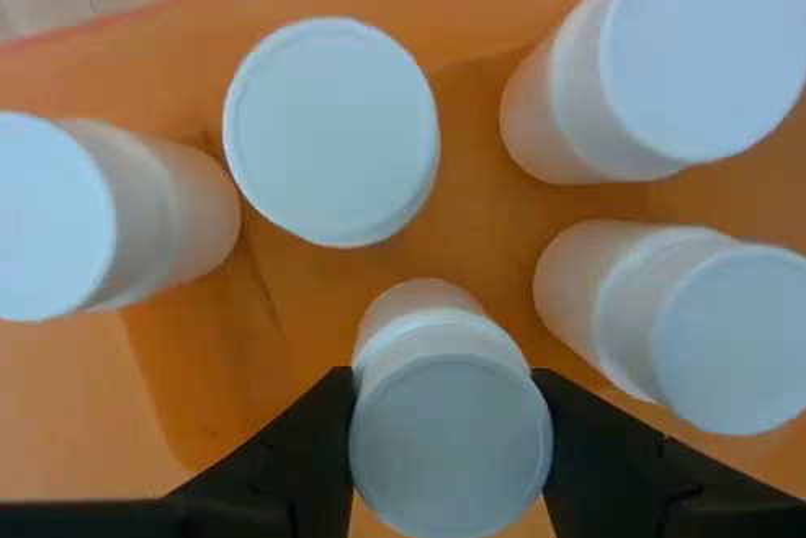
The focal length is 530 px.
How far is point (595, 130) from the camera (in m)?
0.096
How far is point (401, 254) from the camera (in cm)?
16.3
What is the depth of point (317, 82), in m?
0.086
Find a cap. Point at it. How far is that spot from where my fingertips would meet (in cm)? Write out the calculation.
Where the fingertips would meet: pixel (444, 392), depth ≈ 11.0 cm
Cap: pixel (331, 115), depth ≈ 8.6 cm
Forward = object depth - fingertip depth = 8.6 - 11.0 = -2.4 cm
Right of the fingertips ≈ -2.1 cm
Down from the fingertips ≈ -4.9 cm
Distance = √(forward² + right² + down²) = √((-2.4)² + (-2.1)² + (-4.9)²) = 5.8 cm
